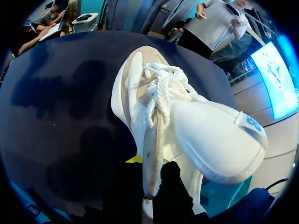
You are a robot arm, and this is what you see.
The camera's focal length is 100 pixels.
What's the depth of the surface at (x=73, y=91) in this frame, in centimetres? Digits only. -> 18.7
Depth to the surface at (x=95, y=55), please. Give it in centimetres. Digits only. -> 23.4
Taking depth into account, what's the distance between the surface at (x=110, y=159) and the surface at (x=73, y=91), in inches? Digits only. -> 7.3
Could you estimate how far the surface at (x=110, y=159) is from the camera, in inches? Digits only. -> 7.2
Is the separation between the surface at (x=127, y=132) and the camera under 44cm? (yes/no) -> yes
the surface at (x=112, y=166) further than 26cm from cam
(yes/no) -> no
